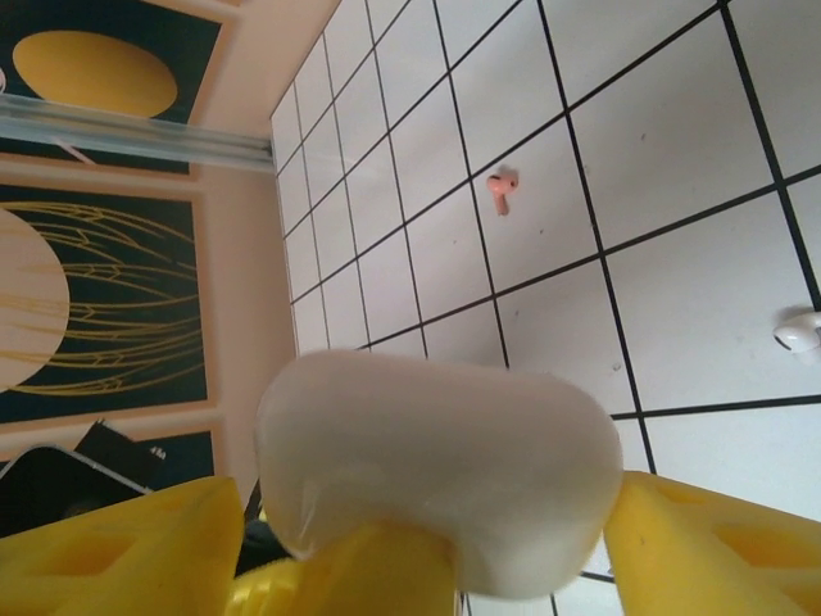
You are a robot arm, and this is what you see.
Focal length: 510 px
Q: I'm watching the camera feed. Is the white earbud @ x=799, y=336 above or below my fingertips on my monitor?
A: above
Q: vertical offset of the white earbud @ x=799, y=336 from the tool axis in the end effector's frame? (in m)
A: 0.040 down
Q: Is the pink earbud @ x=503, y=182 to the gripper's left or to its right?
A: right
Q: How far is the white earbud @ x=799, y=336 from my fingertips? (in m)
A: 0.225
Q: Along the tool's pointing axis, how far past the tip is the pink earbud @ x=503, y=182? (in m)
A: 0.307
